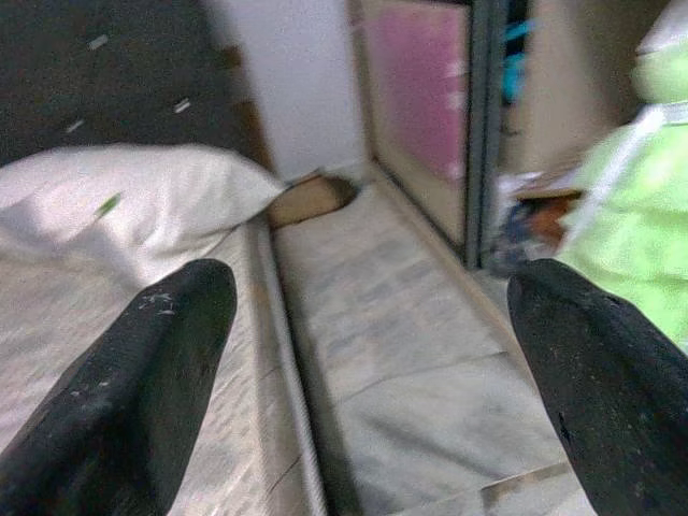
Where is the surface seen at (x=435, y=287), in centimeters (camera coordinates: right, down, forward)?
(23.6, 8.3, 116.5)

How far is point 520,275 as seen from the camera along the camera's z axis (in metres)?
0.096

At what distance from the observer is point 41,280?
0.829m

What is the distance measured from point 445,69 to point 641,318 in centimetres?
94.9

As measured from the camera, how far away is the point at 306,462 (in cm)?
49.4

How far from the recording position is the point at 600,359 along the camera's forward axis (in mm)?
68

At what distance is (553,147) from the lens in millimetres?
925

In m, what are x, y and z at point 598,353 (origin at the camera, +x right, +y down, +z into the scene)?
(0.039, 0.015, 0.068)

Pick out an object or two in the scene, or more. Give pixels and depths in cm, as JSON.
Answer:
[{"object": "white pillow", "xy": [130, 205], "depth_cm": 79.5}]

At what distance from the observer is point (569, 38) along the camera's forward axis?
81.6cm

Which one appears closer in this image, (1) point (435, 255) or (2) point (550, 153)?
(2) point (550, 153)

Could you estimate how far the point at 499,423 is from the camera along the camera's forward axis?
0.854 metres

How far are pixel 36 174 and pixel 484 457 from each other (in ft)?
3.348

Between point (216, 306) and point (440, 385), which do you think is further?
point (440, 385)

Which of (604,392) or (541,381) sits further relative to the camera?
(541,381)

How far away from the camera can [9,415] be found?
22.44 inches

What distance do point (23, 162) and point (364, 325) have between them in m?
0.818

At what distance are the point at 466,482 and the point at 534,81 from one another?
77.3 centimetres
